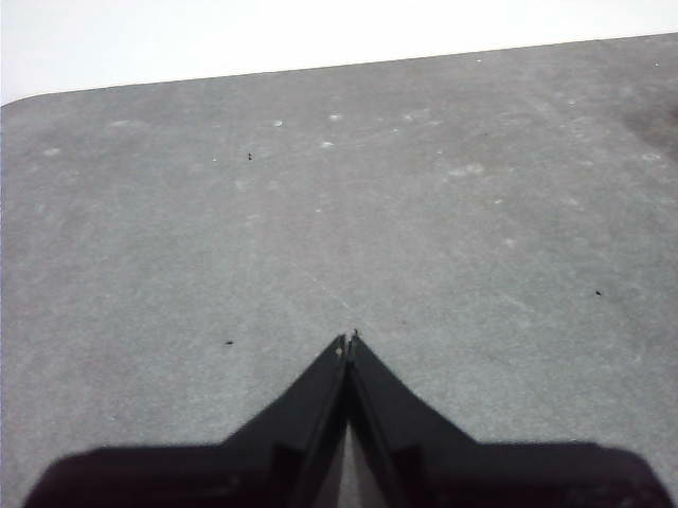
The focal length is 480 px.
Does the camera see pixel x=85, y=245 from a shorter distance than pixel x=27, y=105? (yes/no) Yes
Need depth of pixel x=69, y=152 from the camera. (Unit: cm) Reply in plain English. Somewhere near 49.4 centimetres.
Camera distance of pixel x=5, y=488, in cm? Reply in plain English. It's 21.0 centimetres away.
Estimate depth: pixel x=29, y=121. (Unit: cm) Reply in plain English. Maybe 57.4 centimetres.
Tell me the distance from the camera to pixel x=129, y=361. (Unit: cm) Reply in plain English. Around 26.6 centimetres.
